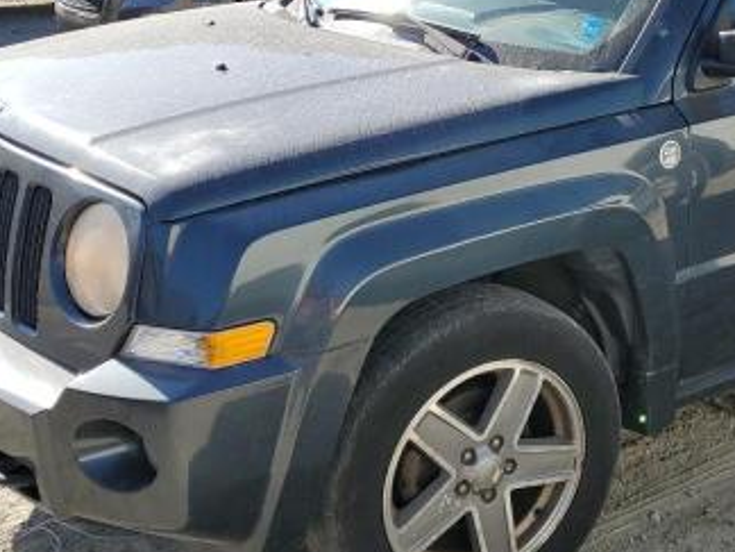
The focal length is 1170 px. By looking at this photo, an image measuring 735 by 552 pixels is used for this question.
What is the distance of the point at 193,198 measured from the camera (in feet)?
7.76

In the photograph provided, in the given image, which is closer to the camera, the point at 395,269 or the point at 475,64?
the point at 395,269

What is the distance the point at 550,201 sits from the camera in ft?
8.84

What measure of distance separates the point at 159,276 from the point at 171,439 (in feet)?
1.04

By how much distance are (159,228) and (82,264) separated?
28 centimetres

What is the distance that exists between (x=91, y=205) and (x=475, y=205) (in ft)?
2.68

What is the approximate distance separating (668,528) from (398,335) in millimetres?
1209

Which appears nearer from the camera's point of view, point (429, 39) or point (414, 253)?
point (414, 253)

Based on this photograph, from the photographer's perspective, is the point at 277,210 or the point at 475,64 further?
the point at 475,64

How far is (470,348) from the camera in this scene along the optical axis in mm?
2663

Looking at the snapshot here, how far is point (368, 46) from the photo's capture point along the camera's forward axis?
10.7 feet

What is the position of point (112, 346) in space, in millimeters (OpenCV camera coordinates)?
(-509, 138, 2447)

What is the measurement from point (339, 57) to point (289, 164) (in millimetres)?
776

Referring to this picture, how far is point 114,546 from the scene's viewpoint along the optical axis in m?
3.37

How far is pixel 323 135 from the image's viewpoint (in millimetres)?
2557

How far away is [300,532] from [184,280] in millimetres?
636

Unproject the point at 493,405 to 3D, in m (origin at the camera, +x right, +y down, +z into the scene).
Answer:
(0.30, 0.31, 2.80)

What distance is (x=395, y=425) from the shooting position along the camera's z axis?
2630mm

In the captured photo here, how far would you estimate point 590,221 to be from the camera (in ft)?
9.04

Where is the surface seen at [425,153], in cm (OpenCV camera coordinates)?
(13, -27, 257)

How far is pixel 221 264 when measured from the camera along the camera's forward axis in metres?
2.35
